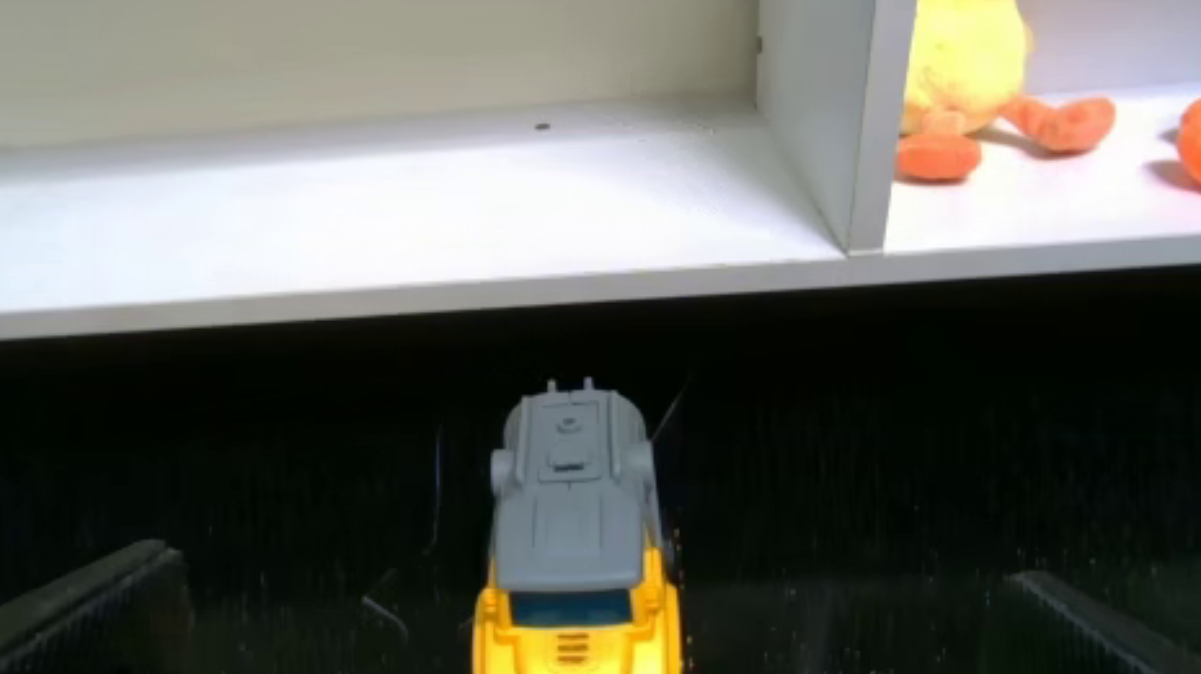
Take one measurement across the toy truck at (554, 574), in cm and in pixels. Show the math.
Real size ~ 4.9 cm
Opposite edges: (489, 576), (669, 571)
Apparent size = sqrt((669 - 489)**2 + (576 - 571)**2) = 180 px
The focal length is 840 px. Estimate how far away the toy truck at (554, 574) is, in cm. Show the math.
Depth = focal length * real size / apparent size = 840 * 4.9 / 180 = 22.9 cm
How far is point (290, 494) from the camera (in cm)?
35.5
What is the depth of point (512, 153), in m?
0.397
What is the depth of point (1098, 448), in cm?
33.3
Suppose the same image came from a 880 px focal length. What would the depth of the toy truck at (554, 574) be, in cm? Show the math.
Depth = focal length * real size / apparent size = 880 * 4.9 / 180 = 24.0 cm
